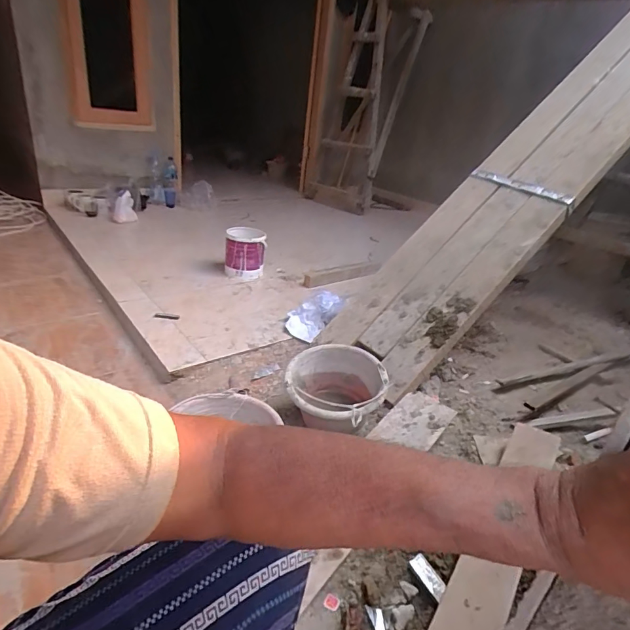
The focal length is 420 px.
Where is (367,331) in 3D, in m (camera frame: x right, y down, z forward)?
(0.160, 0.049, 1.265)

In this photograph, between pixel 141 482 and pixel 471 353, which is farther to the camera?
pixel 471 353

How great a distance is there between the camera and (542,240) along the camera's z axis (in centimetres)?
119.6

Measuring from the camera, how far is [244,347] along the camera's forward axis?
4.585ft

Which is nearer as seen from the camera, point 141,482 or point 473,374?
point 141,482

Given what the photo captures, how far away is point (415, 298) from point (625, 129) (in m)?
0.82

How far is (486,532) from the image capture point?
0.26 meters

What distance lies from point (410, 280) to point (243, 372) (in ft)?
1.93

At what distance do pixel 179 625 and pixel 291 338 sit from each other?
111.7cm

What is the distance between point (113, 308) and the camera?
1608mm

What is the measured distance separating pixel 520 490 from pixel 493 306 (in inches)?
70.27

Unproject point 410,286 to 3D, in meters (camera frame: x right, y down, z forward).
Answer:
(0.293, -0.088, 1.283)

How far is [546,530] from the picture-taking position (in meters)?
0.25

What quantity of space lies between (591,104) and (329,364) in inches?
48.95

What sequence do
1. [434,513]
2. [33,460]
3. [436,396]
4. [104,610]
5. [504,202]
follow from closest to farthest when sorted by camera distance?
[33,460]
[434,513]
[104,610]
[436,396]
[504,202]

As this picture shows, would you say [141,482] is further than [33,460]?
Yes

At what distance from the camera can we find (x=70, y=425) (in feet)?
0.81

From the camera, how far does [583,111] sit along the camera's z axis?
1383 millimetres

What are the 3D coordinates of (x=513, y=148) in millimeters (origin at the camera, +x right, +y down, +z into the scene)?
(668, -559, 1406)

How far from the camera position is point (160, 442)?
0.951ft

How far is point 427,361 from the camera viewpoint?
1.14m

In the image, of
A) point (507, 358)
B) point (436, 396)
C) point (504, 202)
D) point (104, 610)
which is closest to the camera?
point (104, 610)

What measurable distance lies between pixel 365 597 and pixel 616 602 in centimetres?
51.9
